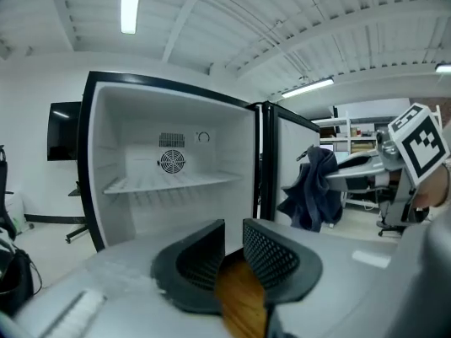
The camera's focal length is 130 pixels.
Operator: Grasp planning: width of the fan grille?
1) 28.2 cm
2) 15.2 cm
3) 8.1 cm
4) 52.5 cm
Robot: 3
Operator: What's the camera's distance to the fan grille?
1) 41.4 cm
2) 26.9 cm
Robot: 1
